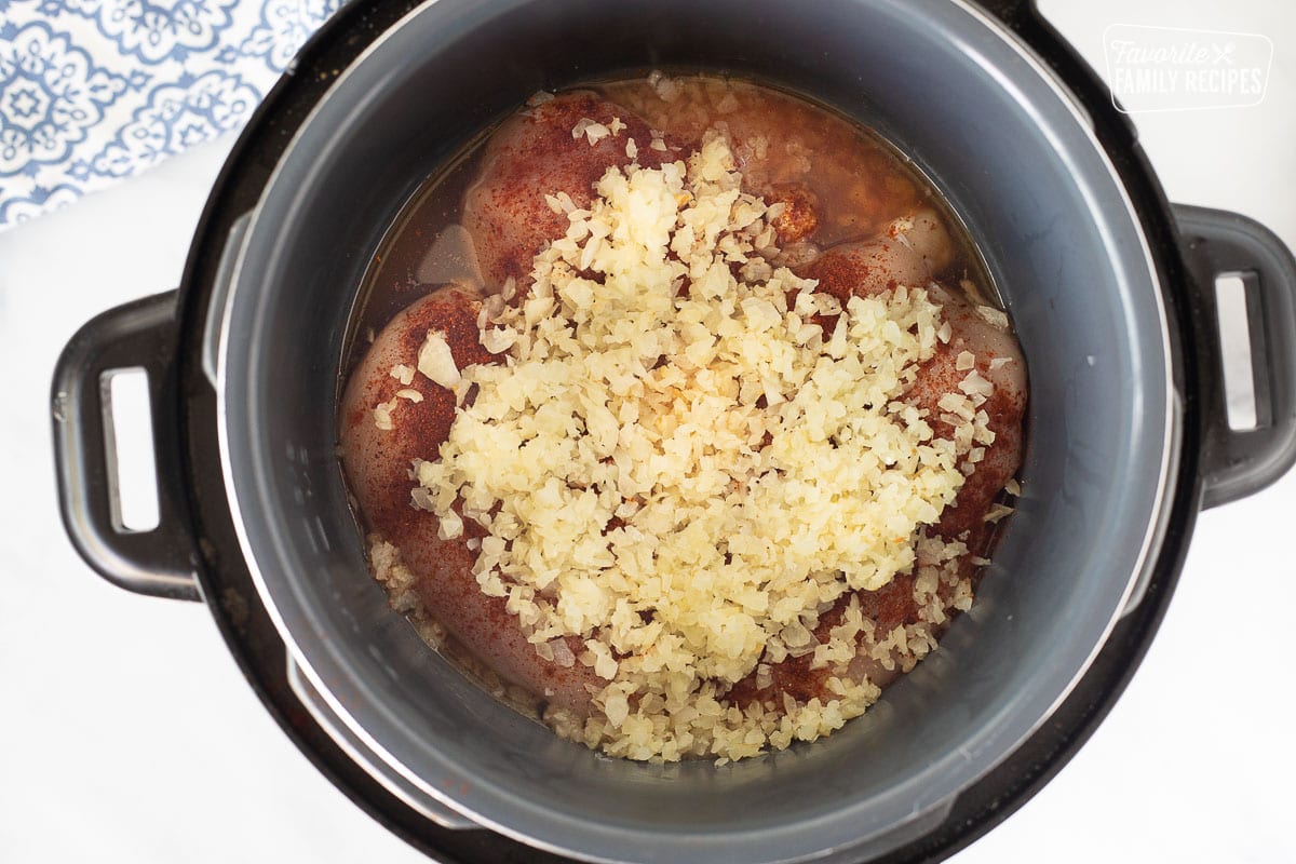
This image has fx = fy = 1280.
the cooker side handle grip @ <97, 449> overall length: 2.8 inches.
